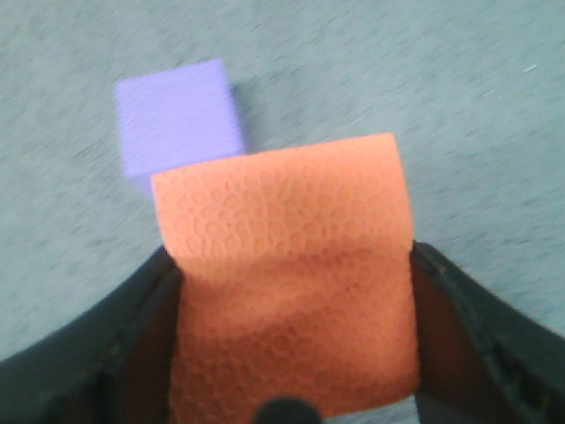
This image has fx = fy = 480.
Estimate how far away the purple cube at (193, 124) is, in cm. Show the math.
Actual size ≈ 6.2 cm
Edge pixels: (122, 141), (237, 115)
Size in pixels = √((237 − 122)² + (141 − 115)²) = 118 px
Distance from the camera = focal length × actual size ÷ size in pixels = 480 × 6.2 ÷ 118 = 25.2 cm
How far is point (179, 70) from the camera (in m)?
0.269
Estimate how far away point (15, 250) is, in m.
0.300
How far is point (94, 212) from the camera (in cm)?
30.5
